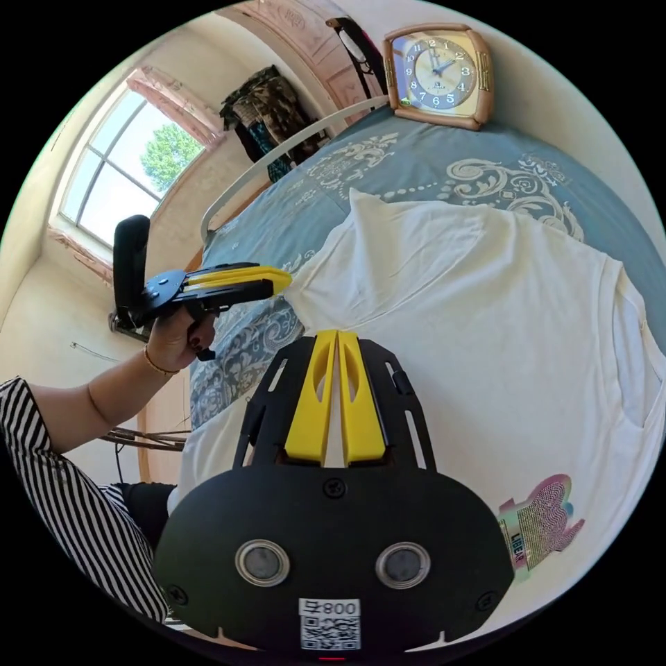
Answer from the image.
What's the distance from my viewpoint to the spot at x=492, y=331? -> Looks like 14.2 cm.
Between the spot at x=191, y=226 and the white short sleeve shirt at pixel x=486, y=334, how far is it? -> Around 331.0 cm.
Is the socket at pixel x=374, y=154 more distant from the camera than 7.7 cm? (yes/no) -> I can't tell, because I don't see any socket.
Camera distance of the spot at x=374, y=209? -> About 25.6 cm from the camera.
